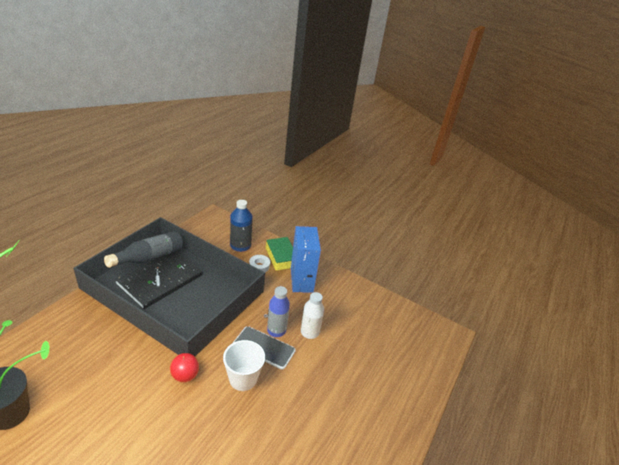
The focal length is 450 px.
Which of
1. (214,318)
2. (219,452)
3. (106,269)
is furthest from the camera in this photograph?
(106,269)

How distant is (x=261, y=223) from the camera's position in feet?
8.47

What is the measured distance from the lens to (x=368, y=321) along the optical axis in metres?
1.24

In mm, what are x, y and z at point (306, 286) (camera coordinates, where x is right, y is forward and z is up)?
(-10, 1283, -154)

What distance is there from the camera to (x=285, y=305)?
110.2 centimetres

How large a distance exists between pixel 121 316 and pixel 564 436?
5.497 feet

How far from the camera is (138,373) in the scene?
3.374 feet

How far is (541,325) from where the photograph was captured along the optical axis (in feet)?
7.19

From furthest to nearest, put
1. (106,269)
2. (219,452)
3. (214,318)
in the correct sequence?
(106,269), (214,318), (219,452)

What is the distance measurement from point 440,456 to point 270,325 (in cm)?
92.7

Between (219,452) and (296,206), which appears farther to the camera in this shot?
(296,206)

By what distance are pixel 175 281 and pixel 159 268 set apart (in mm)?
73

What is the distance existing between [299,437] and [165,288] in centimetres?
53.8

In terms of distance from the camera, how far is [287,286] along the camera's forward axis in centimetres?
131.1

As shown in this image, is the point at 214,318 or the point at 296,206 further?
the point at 296,206

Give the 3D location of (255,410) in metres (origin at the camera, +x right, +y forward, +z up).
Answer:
(-0.119, 0.991, -0.394)

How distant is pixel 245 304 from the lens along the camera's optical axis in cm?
121.1

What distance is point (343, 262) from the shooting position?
7.852 ft

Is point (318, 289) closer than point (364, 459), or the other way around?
point (364, 459)

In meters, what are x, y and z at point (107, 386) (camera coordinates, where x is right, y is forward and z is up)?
(-0.449, 0.995, -0.342)

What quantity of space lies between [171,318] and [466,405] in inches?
49.46

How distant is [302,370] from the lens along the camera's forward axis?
108.8cm

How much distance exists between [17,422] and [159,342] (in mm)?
318
